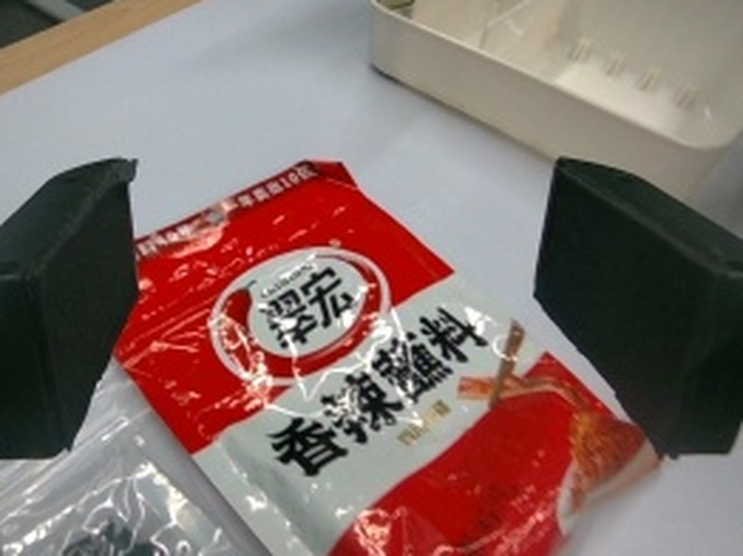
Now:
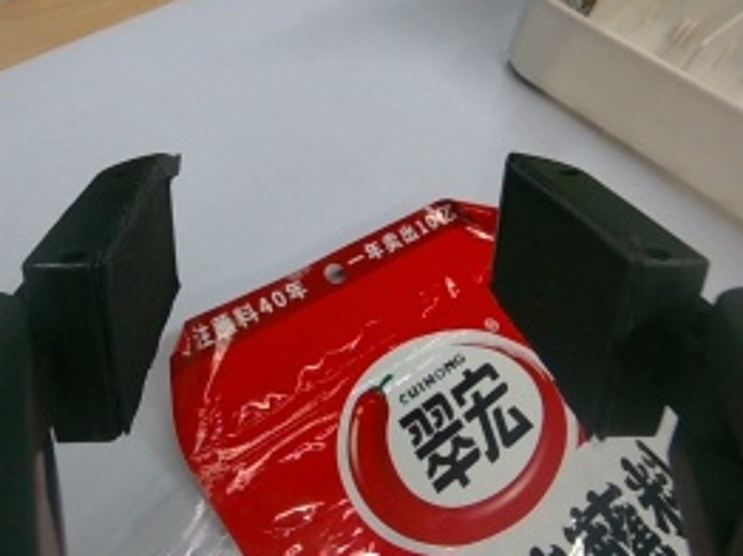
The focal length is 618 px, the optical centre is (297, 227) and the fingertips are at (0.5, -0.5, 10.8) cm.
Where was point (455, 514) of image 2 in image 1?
[294, 360]
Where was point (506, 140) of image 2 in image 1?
[366, 118]
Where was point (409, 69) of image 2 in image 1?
[291, 75]
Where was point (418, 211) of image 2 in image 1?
[285, 171]
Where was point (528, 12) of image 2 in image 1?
[372, 21]
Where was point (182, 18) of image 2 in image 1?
[113, 57]
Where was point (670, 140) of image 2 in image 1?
[486, 102]
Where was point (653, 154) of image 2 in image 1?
[480, 116]
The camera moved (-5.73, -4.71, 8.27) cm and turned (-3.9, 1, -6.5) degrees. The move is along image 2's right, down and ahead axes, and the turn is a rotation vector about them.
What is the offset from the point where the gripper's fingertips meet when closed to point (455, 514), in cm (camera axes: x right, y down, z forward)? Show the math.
Match in image 1: (294, 360)
Lens distortion: small
Corrected for the turn = (294, 360) rotated by (3.9, -1, 6.5) degrees = (271, 315)
Shift in y = 315 - 514 = -199 px
Pixels from centre = 315 - 227 = 88 px
Depth = (focal length * move down - pixels from centre * move ahead) / shift = (618 * (-4.71) - 88 * 8.27) / (-199) = (-2910.78 - 727.76) / (-199) = -3638.54 / (-199) = 18.3 cm
Right of the camera = (x - centre x) * depth / focal length = (455 - 297) * 18.3 / 618 = 4.7 cm
Down from the camera = (y - centre y) * depth / focal length = (514 - 227) * 18.3 / 618 = 8.5 cm
From the fingertips = (right, down, depth) - fingertips = (4.7, 8.5, 18.3) - (0.5, -0.5, 10.8) = (4.2, 9.0, 7.5) cm
Between the fingers? no
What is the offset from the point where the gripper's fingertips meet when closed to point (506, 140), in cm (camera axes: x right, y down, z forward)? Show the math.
Match in image 1: (366, 118)
Lens distortion: small
Corrected for the turn = (366, 118) rotated by (3.9, -1, 6.5) degrees = (370, 82)
Shift in x = 370 - 506 = -136 px
Pixels from centre = 370 - 297 = 73 px
Depth = (focal length * move right - pixels from centre * move ahead) / shift = (618 * (-5.73) - 73 * 8.27) / (-136) = (-3541.14 - 603.71) / (-136) = -4144.85 / (-136) = 30.5 cm
Right of the camera = (x - centre x) * depth / focal length = (506 - 297) * 30.5 / 618 = 10.3 cm
Down from the camera = (y - centre y) * depth / focal length = (140 - 227) * 30.5 / 618 = -4.3 cm
From the fingertips = (right, down, depth) - fingertips = (10.3, -4.3, 30.5) - (0.5, -0.5, 10.8) = (9.8, -3.8, 19.7) cm
Between the fingers? no
